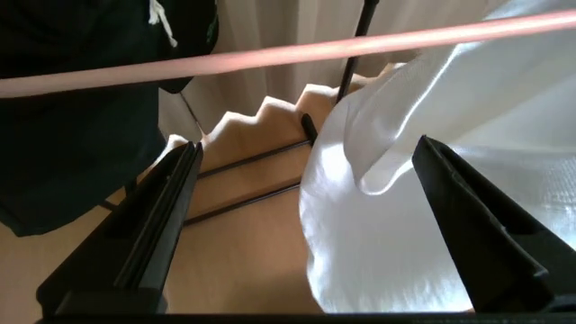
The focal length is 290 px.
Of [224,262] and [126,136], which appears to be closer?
[126,136]

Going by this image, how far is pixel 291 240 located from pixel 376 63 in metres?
0.822

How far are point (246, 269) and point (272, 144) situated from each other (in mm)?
504

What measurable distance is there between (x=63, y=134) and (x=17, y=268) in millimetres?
1057

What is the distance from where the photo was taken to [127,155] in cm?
47.8

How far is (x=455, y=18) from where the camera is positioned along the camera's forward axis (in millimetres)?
1166

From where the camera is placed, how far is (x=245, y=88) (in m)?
1.132

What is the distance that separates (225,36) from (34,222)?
700mm

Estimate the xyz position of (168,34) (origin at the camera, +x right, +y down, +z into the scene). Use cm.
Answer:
(-18.3, -19.9, 45.5)

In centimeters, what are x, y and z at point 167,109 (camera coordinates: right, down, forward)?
(-42.1, -18.9, 104.4)

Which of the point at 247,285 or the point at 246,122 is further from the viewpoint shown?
the point at 246,122

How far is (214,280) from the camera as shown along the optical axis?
3.331ft

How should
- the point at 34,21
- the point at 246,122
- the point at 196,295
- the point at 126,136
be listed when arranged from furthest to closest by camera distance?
the point at 246,122 → the point at 196,295 → the point at 126,136 → the point at 34,21

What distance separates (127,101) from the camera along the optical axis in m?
0.427

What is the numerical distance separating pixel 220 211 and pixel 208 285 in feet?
0.851

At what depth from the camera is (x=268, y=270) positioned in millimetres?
1026

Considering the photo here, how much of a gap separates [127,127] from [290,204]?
76.2 centimetres

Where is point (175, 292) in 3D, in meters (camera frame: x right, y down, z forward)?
(-0.380, 0.447, 1.001)

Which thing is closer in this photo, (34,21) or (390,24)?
(34,21)

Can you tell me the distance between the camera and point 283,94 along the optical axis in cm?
127.2

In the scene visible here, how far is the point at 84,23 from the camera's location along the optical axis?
296 millimetres

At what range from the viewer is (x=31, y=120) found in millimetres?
321

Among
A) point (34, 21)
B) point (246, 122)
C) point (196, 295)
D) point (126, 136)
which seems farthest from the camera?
point (246, 122)
